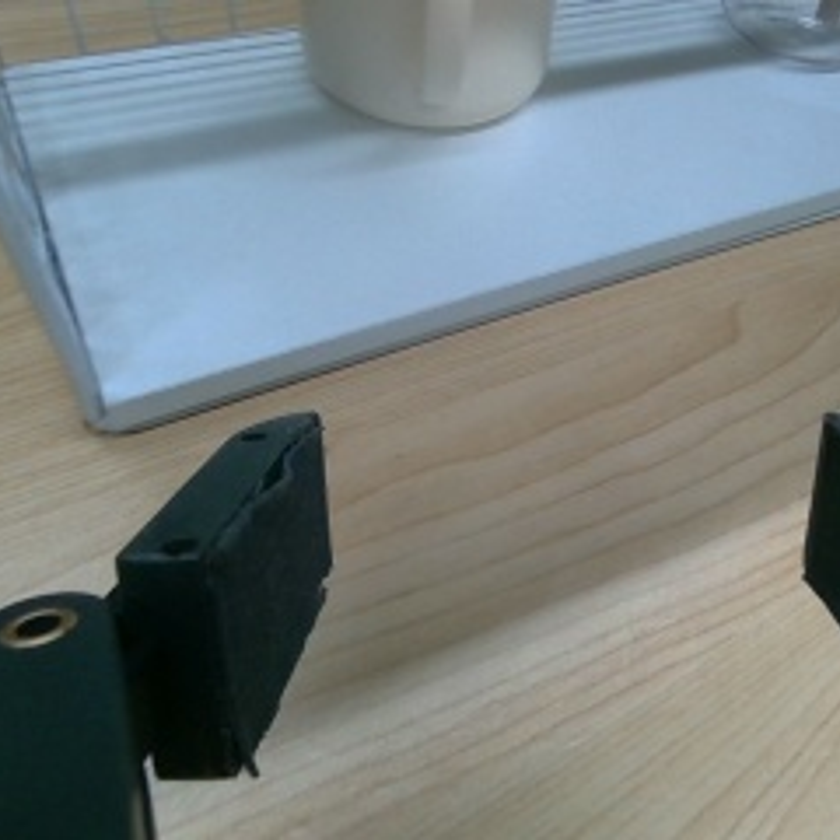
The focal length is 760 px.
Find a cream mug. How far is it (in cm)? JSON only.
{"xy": [428, 61], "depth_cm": 22.6}
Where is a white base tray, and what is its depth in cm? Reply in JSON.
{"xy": [285, 236], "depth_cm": 21.4}
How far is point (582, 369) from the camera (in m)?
0.217
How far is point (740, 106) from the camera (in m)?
0.284
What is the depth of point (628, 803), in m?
0.150
